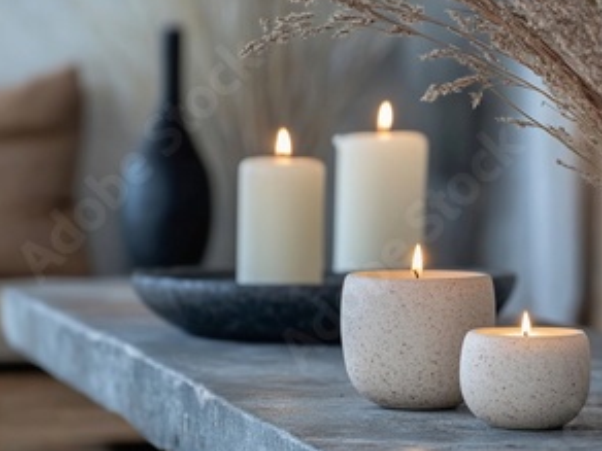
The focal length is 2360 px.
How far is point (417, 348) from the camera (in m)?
1.415
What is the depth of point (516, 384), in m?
1.322
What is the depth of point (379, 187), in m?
1.905
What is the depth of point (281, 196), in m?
1.911
